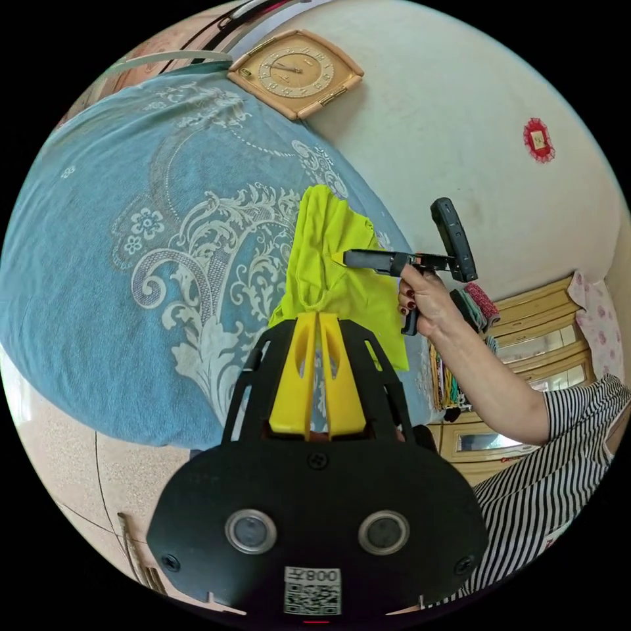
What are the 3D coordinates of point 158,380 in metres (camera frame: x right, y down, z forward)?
(-0.143, 0.054, 0.124)

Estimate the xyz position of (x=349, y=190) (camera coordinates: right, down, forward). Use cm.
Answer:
(12.3, -49.2, 58.8)

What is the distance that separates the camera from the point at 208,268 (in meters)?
0.19

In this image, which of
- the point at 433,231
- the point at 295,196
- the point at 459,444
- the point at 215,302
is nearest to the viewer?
the point at 215,302

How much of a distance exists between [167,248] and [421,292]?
32.6cm

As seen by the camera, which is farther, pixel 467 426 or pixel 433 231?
pixel 467 426

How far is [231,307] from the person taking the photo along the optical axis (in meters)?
0.20

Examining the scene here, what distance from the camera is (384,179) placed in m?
0.76

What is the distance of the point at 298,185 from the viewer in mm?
364

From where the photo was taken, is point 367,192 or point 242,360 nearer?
point 242,360

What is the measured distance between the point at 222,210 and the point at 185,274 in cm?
11.9

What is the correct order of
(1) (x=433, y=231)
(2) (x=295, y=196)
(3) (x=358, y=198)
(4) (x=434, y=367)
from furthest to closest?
(1) (x=433, y=231) → (4) (x=434, y=367) → (3) (x=358, y=198) → (2) (x=295, y=196)

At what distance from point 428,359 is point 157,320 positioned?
98.7 centimetres

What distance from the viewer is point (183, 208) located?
0.17 meters

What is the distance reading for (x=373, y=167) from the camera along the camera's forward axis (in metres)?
0.72

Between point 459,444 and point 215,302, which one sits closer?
point 215,302

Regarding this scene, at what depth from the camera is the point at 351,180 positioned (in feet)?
2.08

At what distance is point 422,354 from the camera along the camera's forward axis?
737 millimetres

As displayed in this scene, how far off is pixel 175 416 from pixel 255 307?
0.508 feet

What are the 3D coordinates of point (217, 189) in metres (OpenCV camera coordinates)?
(-0.150, -0.198, 0.212)

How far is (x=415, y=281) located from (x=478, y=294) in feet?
5.22

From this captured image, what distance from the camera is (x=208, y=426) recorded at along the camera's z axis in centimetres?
14.3

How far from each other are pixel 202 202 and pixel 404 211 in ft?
3.64
